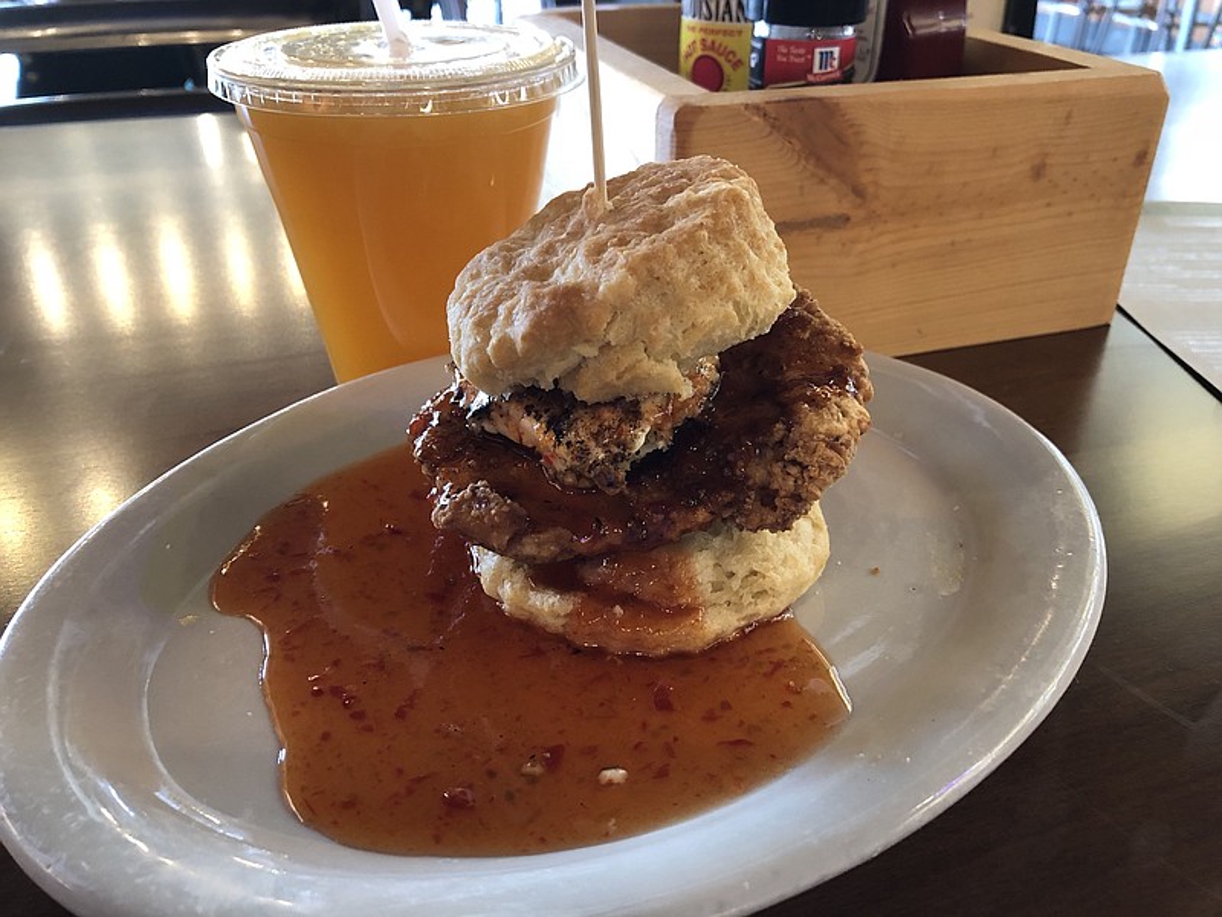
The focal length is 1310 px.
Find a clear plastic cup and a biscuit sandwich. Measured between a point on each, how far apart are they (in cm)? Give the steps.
Clear plastic cup: at (394, 162), depth ~ 36.5 cm
Biscuit sandwich: at (645, 413), depth ~ 27.7 cm
Difference across the image ~ 9.9 cm
Depth difference = 36.5 - 27.7 = 8.8 cm
Distance = sqrt(difference across the image**2 + depth difference**2) = sqrt(9.9**2 + 8.8**2) = 13.2 cm
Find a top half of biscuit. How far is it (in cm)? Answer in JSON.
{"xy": [622, 285], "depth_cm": 26.4}
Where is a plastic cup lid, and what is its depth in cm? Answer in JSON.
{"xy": [385, 78], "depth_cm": 34.6}
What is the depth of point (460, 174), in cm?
37.5
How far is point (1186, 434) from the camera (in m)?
0.36
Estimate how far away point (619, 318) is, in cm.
26.7
